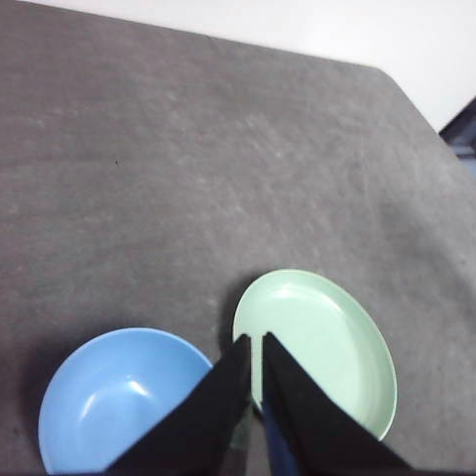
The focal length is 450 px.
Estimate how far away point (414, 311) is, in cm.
63.3
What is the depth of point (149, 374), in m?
0.374
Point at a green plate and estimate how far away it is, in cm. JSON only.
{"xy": [321, 324], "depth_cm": 52.5}
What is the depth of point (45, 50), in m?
0.570
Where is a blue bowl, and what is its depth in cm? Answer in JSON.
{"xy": [129, 376], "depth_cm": 37.0}
